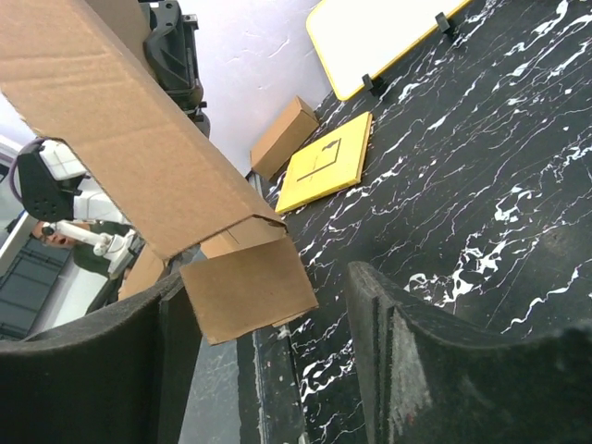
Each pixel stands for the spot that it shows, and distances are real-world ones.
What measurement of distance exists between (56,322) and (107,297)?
3.457 feet

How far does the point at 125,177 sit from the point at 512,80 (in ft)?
1.559

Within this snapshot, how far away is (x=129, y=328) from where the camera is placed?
0.081m

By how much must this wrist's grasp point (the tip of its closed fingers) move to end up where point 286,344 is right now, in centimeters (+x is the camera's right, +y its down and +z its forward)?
(-0.7, 15.6, 37.8)

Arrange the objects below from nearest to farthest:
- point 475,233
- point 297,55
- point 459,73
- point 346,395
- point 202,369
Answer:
point 475,233
point 346,395
point 459,73
point 202,369
point 297,55

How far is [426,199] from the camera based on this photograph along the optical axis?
45.1 centimetres

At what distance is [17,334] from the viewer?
2.196 m

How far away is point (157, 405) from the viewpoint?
9.7cm

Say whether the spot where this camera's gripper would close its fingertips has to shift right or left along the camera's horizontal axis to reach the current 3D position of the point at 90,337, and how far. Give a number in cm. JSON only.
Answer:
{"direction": "left", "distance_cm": 3.1}

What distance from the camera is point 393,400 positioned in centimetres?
9.5

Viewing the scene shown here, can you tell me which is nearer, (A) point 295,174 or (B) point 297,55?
(A) point 295,174

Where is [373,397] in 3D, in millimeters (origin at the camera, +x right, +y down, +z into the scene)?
(24, 55, 115)

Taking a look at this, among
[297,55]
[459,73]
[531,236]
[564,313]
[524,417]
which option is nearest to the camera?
[524,417]

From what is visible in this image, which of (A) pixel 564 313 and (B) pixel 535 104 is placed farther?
(B) pixel 535 104

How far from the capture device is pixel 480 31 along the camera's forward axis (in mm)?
524

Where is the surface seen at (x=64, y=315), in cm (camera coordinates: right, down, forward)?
(-156.0, 60.7, 241.7)

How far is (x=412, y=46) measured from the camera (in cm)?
60.5

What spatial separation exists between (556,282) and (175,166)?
315mm

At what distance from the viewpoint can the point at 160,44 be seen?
390 mm

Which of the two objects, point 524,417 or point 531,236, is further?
point 531,236

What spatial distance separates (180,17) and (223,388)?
0.541m

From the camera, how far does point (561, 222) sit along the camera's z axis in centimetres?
31.5

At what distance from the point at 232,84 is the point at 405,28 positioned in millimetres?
401

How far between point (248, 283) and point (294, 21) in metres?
0.787

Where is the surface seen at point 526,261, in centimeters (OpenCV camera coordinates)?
(20.6, 3.2, 32.3)

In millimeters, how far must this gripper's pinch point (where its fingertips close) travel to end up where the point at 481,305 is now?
264

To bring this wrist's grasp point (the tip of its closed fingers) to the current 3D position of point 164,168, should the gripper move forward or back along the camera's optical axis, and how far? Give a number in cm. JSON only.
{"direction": "back", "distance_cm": 2.8}
